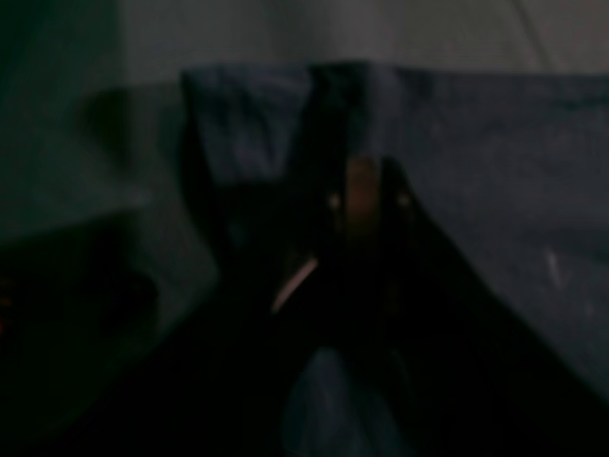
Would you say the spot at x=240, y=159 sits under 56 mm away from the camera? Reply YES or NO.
NO
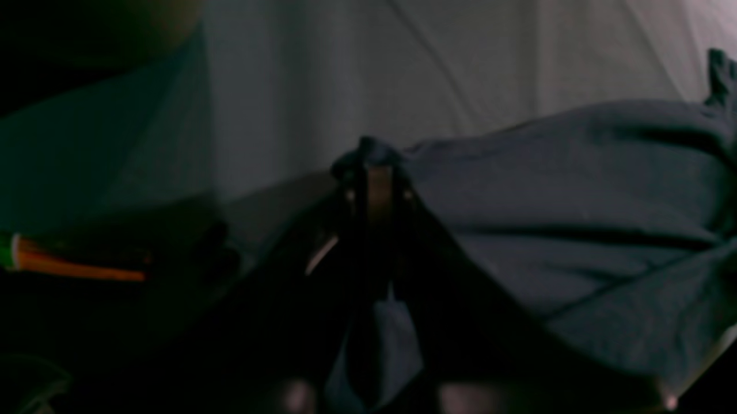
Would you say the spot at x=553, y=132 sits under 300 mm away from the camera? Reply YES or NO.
YES
